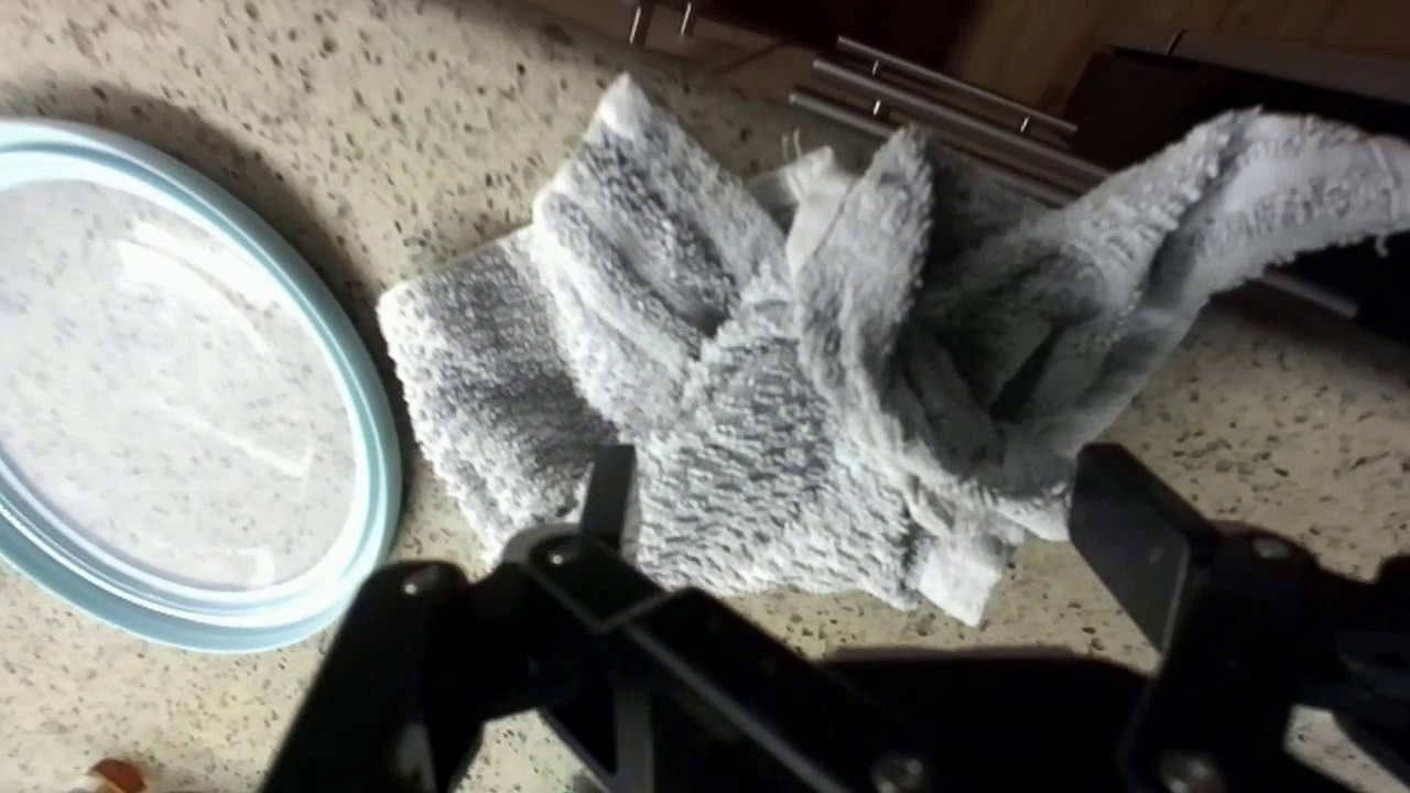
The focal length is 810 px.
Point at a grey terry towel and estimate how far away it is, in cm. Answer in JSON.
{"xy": [859, 343], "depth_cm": 15.6}
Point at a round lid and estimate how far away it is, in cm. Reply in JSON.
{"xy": [203, 466], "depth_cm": 28.3}
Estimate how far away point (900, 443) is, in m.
0.15
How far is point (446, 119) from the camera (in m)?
0.21
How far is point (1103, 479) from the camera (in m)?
0.15
